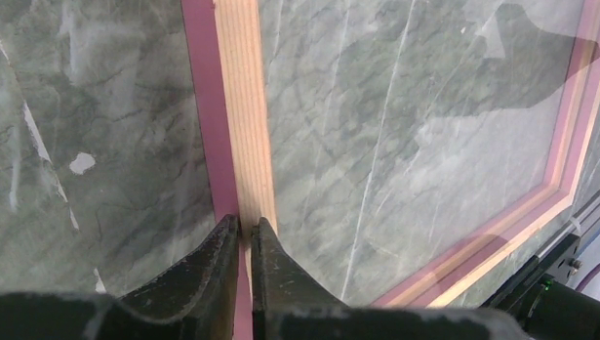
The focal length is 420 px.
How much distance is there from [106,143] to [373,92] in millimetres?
123

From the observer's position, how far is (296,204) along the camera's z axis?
18.9 centimetres

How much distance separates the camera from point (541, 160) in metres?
0.37

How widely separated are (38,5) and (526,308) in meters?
0.47

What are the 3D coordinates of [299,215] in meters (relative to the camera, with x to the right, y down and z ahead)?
(-0.001, 0.021, 0.193)

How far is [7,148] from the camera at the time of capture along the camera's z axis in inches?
4.24

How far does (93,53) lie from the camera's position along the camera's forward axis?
0.12 metres

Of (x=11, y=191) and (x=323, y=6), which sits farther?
(x=323, y=6)

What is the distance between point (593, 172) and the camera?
0.49 metres

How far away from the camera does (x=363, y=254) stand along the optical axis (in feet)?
0.78

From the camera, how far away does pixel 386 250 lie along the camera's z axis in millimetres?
252

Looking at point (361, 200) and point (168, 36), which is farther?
point (361, 200)

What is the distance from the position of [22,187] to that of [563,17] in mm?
345

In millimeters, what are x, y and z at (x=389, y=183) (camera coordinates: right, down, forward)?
(48, 7, 233)

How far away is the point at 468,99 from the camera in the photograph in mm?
259

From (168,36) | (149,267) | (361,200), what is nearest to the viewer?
(168,36)

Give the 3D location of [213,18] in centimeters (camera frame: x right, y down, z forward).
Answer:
(-2.5, -4.3, 11.9)

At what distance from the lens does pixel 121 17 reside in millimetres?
118

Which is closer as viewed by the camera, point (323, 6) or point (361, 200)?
point (323, 6)

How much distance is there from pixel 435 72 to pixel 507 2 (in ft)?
0.23

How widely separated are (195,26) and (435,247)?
0.747ft

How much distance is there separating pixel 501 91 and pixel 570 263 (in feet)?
1.04

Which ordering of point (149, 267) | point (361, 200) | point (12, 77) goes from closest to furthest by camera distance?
point (12, 77)
point (149, 267)
point (361, 200)
